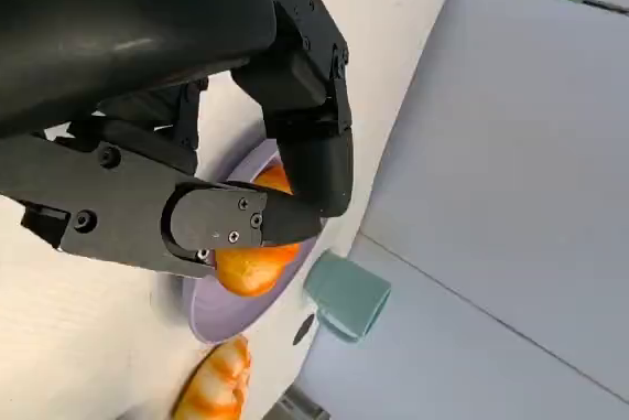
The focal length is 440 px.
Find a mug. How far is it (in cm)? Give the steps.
Pixel: (350, 295)
Edge pixels: (307, 278), (377, 317)
Size in pixels = √((377 − 307)² + (317 − 278)²) = 80 px
True size ≈ 9.6 cm
Distance = focal length × true size / size in pixels = 440 × 9.6 / 80 = 52.8 cm
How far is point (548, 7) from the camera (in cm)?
47.2
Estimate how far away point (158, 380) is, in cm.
35.2
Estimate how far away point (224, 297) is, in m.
0.362
